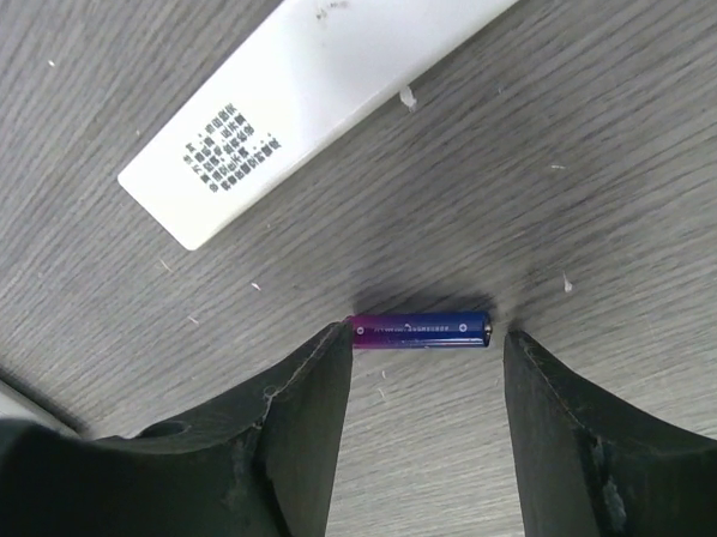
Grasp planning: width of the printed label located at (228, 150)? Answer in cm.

1.5 cm

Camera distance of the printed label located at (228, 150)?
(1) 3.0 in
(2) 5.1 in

(2)

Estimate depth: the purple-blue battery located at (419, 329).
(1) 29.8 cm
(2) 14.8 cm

(2)

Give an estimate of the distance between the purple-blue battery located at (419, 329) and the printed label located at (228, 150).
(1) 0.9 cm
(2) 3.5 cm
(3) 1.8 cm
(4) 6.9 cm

(4)

